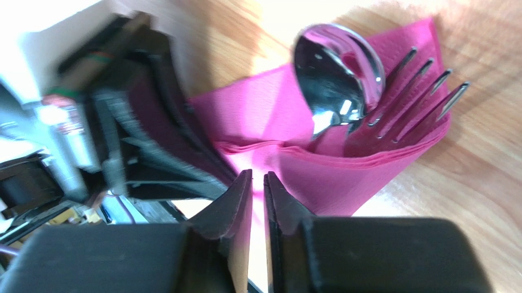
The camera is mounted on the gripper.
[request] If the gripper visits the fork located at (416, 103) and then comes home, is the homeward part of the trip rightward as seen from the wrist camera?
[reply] no
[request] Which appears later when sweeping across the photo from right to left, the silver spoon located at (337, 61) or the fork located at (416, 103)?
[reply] the silver spoon
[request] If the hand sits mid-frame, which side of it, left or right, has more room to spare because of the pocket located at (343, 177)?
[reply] left
